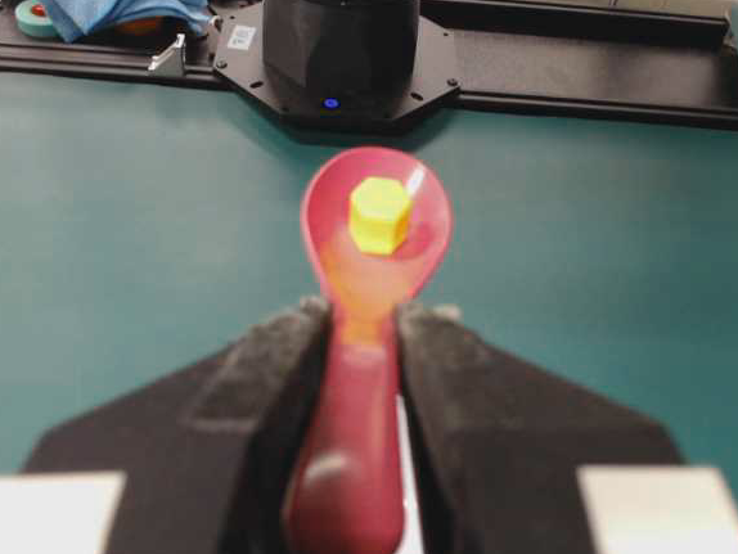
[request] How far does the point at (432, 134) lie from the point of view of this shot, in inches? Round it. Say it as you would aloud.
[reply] twenty-seven inches
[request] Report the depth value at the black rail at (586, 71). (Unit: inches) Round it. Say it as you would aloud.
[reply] thirty-one inches
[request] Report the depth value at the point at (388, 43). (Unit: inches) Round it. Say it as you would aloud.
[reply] twenty-six inches
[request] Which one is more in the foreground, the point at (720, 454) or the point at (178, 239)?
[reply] the point at (720, 454)
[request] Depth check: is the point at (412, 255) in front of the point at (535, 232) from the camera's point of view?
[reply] yes
